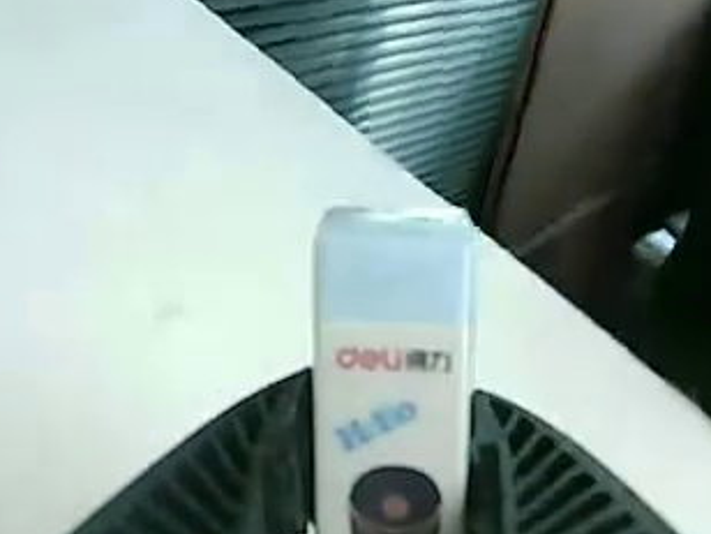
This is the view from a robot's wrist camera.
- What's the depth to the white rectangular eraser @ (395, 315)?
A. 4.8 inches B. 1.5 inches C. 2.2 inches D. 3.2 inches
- A. 4.8 inches
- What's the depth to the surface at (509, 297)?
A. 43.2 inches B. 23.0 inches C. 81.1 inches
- B. 23.0 inches
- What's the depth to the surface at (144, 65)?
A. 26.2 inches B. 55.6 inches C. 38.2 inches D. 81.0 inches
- A. 26.2 inches
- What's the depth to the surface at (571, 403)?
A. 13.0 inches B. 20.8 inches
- B. 20.8 inches
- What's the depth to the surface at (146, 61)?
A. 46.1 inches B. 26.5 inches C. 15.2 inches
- B. 26.5 inches
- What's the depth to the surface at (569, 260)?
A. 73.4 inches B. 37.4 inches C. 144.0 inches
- A. 73.4 inches
